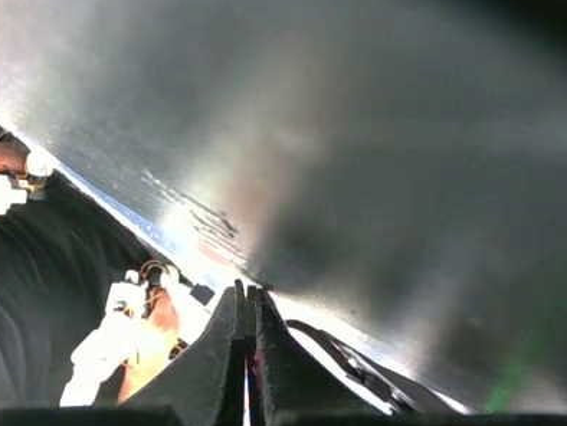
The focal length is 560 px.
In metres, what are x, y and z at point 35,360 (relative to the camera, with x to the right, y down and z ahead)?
(-0.389, 0.231, 0.852)

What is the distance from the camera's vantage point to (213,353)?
99mm

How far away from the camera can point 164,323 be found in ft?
3.036

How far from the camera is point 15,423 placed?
0.032 meters

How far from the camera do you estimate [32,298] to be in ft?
2.826

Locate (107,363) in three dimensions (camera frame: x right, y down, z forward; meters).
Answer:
(-0.257, 0.219, 0.800)

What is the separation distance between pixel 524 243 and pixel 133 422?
0.131 ft

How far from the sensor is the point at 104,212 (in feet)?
3.065

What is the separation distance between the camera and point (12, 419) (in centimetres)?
3.2

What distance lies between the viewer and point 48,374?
85.9cm

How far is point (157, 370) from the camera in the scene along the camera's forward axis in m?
0.943

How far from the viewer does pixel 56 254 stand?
35.26 inches

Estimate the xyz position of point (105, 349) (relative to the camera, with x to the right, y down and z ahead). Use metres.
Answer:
(-0.258, 0.197, 0.798)
